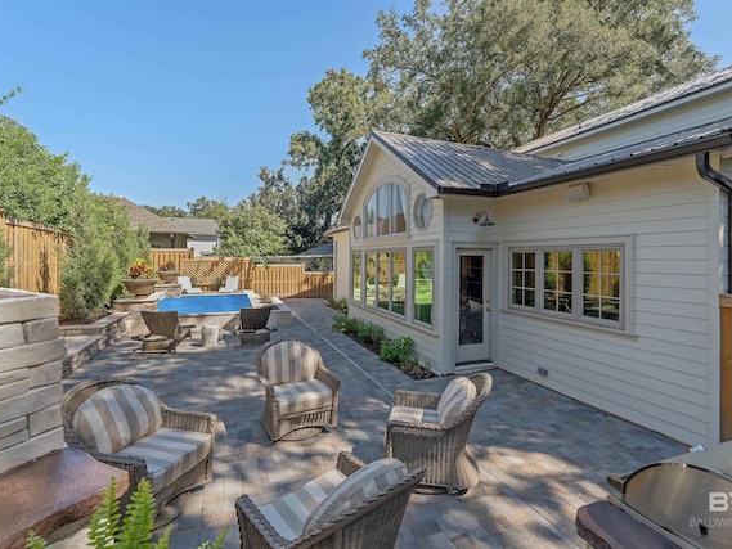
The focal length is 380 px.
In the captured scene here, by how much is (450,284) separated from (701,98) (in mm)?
7054

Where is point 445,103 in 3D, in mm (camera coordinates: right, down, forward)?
(3880, -8244, 18211)

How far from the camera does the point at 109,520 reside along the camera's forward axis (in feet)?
4.49

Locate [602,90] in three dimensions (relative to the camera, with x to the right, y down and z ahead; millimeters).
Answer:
(10840, -8404, 16924)

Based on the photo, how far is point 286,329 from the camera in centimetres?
1154

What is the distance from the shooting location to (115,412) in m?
3.34

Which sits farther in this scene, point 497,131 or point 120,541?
point 497,131

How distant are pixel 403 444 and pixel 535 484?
4.38 feet

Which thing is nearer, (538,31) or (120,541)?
(120,541)

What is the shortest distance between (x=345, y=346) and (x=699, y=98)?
9605 millimetres

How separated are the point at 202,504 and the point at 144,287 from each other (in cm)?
1115

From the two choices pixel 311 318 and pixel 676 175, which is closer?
pixel 676 175

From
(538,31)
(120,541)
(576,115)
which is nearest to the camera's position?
(120,541)

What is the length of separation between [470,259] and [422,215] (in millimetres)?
1305

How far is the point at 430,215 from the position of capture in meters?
7.29

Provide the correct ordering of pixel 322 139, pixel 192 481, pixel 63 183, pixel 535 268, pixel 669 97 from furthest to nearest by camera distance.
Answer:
1. pixel 322 139
2. pixel 63 183
3. pixel 669 97
4. pixel 535 268
5. pixel 192 481

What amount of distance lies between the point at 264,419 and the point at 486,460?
2670mm

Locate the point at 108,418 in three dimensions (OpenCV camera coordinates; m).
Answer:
(-2.11, 1.19, 3.25)

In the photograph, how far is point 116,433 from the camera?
3254mm

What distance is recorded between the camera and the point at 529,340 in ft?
21.5

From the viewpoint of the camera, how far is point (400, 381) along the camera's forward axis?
6696 millimetres

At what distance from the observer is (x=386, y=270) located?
30.7 ft

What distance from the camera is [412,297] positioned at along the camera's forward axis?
317 inches
